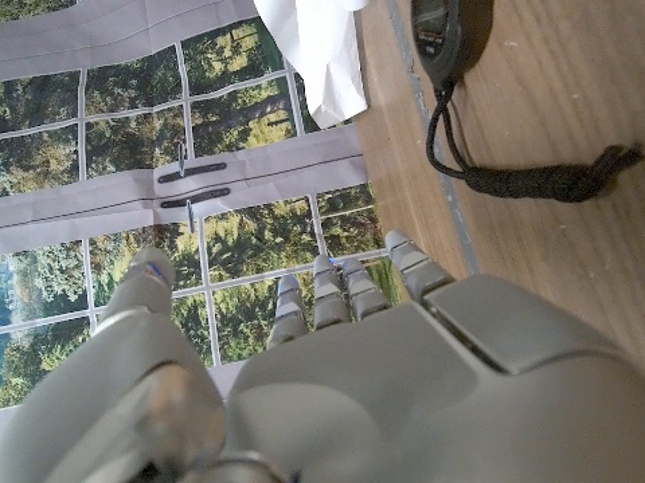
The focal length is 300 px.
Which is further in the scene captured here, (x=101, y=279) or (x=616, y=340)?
(x=101, y=279)

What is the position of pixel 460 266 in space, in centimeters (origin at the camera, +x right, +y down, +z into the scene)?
(11.4, 2.0, 26.7)

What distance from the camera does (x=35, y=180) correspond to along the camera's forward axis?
480mm

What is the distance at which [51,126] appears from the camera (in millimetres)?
508

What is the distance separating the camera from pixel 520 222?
0.181 meters

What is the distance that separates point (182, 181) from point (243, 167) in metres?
0.112

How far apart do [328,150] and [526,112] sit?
1.284ft

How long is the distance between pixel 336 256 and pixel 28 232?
529 millimetres

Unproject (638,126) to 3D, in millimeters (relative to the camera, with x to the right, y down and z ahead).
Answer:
(103, -35, 113)

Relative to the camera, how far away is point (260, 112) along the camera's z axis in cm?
53.8

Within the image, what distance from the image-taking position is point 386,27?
29.4cm

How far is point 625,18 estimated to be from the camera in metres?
0.108

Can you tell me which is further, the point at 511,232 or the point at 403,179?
the point at 403,179

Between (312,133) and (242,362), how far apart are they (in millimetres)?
376

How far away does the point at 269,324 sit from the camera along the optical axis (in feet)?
1.551

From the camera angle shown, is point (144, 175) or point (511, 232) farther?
point (144, 175)

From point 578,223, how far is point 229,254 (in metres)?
0.434

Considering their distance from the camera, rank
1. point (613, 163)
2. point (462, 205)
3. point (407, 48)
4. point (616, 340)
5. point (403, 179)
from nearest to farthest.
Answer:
1. point (613, 163)
2. point (616, 340)
3. point (462, 205)
4. point (407, 48)
5. point (403, 179)

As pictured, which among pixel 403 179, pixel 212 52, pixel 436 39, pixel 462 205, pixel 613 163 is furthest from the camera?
pixel 212 52

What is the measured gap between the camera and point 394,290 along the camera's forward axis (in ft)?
1.653

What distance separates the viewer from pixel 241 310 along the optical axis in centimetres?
47.2

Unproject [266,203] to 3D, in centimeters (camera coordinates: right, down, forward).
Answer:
(-9.8, -6.0, 50.5)

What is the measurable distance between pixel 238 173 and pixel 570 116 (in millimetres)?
455
